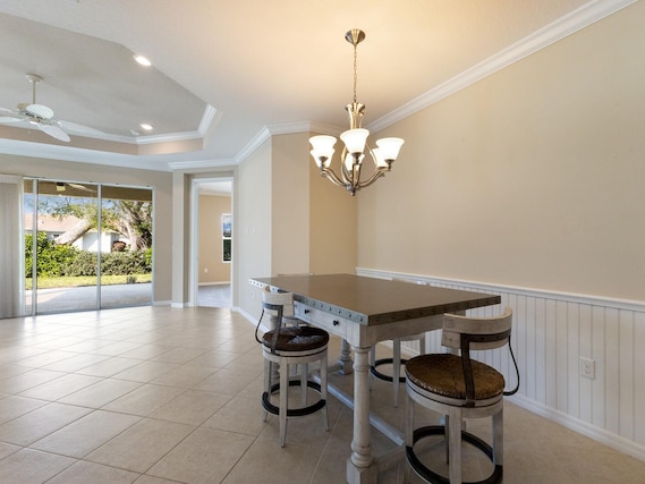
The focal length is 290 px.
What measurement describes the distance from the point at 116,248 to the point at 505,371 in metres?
6.57

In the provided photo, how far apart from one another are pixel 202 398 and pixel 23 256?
4.91m

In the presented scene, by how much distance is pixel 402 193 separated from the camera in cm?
329

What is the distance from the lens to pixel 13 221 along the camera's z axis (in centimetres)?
490

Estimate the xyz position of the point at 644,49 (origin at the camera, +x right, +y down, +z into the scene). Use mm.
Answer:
(1858, -1111, 1611)

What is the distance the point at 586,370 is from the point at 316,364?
6.99 feet

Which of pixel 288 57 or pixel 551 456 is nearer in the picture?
pixel 551 456

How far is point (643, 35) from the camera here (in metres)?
1.62

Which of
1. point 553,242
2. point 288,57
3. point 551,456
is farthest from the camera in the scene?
point 288,57

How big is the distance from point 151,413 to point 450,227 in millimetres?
2897

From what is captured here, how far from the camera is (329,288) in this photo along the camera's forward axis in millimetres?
1988

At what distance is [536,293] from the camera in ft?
6.81

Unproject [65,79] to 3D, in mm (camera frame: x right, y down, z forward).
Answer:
(-2790, -1764, 3237)

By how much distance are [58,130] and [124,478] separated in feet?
12.9

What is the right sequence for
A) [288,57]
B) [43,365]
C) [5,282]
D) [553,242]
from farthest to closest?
[5,282] → [43,365] → [288,57] → [553,242]

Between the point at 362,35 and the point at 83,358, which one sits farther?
the point at 83,358

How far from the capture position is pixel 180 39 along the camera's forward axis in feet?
7.23

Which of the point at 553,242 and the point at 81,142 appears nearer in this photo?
the point at 553,242

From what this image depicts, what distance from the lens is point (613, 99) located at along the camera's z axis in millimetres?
1724

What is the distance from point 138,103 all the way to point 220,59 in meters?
2.00

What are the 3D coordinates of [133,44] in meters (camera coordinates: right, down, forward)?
(-1.46, -1.53, 2.28)

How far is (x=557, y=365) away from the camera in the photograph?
1962 mm

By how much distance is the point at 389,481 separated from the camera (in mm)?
1469
